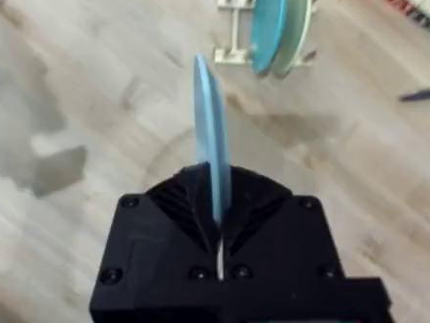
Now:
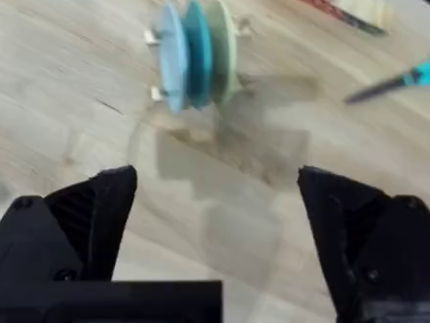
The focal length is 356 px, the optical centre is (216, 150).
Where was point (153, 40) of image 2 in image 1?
[226, 3]
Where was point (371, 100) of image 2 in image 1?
[425, 103]
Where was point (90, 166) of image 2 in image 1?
[145, 115]
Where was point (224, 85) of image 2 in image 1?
[292, 47]
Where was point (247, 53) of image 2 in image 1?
[312, 30]
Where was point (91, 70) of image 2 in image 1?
[164, 23]
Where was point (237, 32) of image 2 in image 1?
[308, 11]
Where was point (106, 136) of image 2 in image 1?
[165, 87]
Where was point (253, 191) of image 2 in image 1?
[293, 168]
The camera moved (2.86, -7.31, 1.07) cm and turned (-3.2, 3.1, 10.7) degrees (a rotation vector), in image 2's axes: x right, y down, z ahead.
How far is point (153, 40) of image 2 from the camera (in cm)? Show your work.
In image 1: (226, 3)
Lens distortion: small
With the camera's turn undone = (226, 3) rotated by (3.2, -3.1, -10.7) degrees = (177, -19)
Parallax in y = -19 - 40 = -59 px
Pixels from centre = -19 - 150 = -169 px
Depth = (focal length · move down - pixels from centre · move ahead) / parallax = (356 · (-7.31) - (-169) · 1.07) / (-59) = (-2602.36 - (-180.83)) / (-59) = -2421.53 / (-59) = 41.0 cm
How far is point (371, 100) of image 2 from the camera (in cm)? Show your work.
In image 1: (425, 103)
Lens distortion: small
With the camera's turn undone = (425, 103) rotated by (3.2, -3.1, -10.7) degrees = (388, 49)
Parallax in y = 49 - 100 = -51 px
Pixels from centre = 49 - 150 = -101 px
Depth = (focal length · move down - pixels from centre · move ahead) / parallax = (356 · (-7.31) - (-101) · 1.07) / (-51) = (-2602.36 - (-108.07)) / (-51) = -2494.29 / (-51) = 48.9 cm
